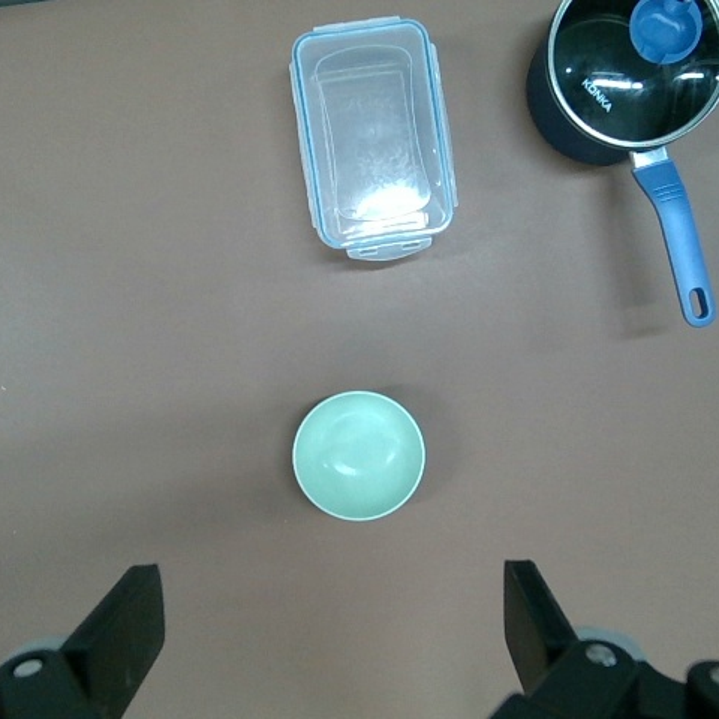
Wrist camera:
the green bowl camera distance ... 62.9 cm
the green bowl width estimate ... 13.6 cm
